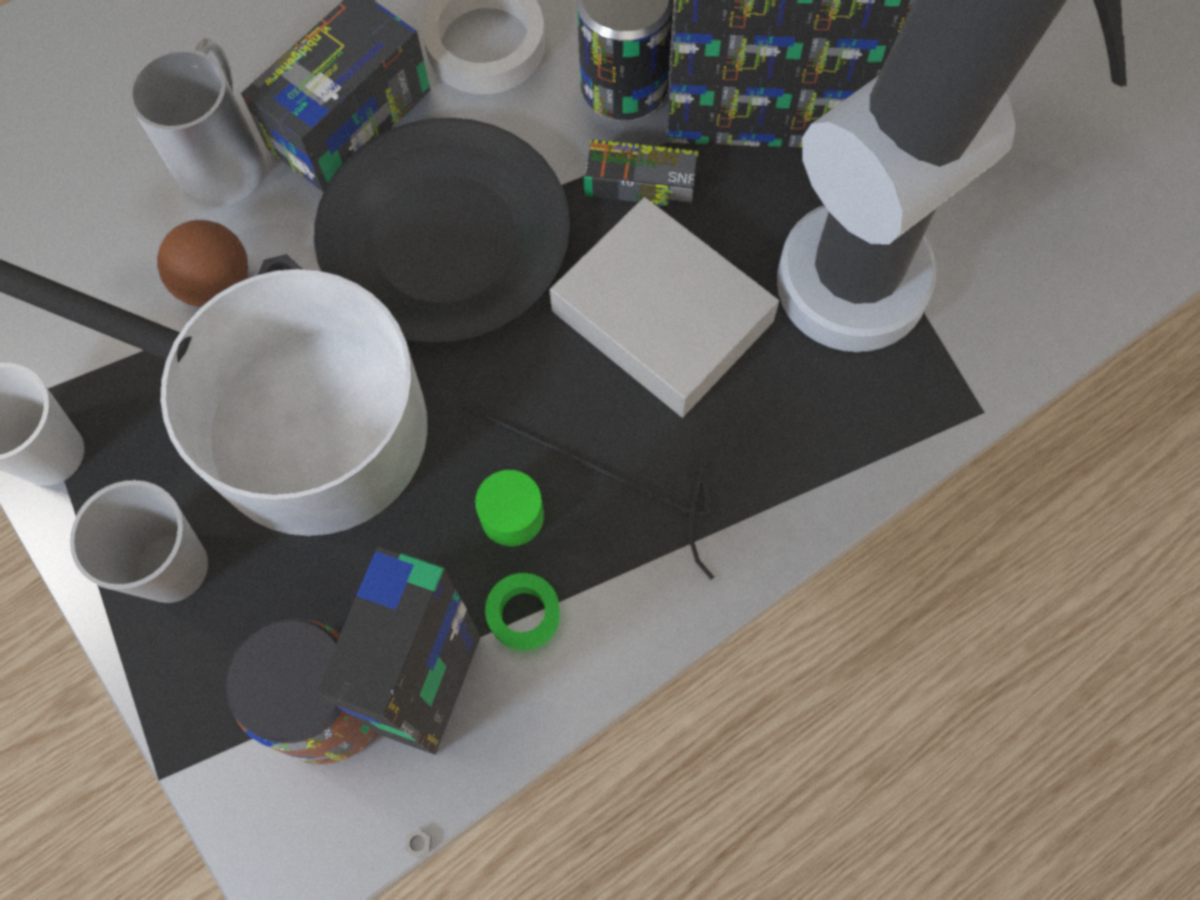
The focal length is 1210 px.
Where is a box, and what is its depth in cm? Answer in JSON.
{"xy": [640, 173], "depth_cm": 95.7}
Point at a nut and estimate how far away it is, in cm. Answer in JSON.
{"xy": [412, 837], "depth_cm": 80.8}
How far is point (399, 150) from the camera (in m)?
0.981
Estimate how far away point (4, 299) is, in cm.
95.8
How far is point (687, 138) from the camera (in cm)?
99.2
